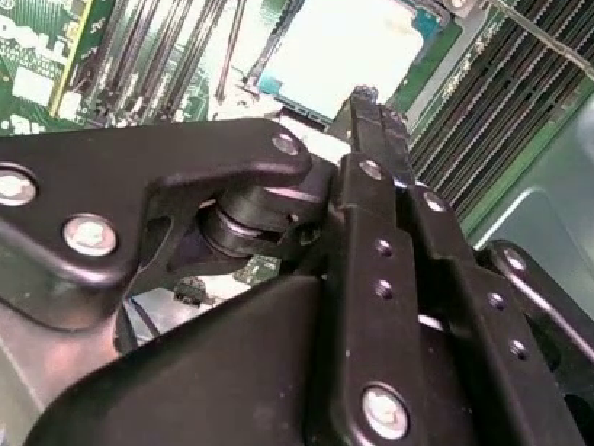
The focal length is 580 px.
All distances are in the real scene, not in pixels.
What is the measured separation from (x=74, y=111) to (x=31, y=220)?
142 mm

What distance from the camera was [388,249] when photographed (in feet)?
0.30

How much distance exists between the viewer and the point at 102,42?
0.20 meters

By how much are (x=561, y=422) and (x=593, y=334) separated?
38 millimetres

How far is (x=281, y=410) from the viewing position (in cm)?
6.6

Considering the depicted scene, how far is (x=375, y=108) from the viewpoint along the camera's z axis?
0.15 metres

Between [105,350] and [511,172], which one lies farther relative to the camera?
[511,172]

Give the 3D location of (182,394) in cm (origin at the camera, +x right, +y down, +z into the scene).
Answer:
(-1.2, 1.8, 6.3)

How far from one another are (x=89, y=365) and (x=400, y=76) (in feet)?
0.52

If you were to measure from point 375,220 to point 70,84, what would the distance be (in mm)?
130

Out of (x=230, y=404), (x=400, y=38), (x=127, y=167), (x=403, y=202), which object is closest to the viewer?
(x=230, y=404)

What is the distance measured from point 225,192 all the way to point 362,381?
0.05 metres

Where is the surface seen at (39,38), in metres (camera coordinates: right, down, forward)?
(-0.091, -0.065, 0.202)

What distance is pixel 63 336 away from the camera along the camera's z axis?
0.07 meters

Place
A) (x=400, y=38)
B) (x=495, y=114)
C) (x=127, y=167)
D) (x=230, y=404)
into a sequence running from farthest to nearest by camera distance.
(x=495, y=114) → (x=400, y=38) → (x=127, y=167) → (x=230, y=404)

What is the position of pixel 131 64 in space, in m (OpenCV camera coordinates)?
(-0.059, -0.056, 0.202)

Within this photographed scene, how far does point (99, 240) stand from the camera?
7.1 centimetres

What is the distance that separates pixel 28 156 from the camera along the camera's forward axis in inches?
3.02

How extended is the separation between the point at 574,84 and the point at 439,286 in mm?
140

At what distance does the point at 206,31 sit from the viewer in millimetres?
196

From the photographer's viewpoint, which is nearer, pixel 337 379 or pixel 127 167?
pixel 337 379

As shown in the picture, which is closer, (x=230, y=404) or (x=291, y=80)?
(x=230, y=404)

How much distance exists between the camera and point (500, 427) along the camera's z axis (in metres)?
0.07
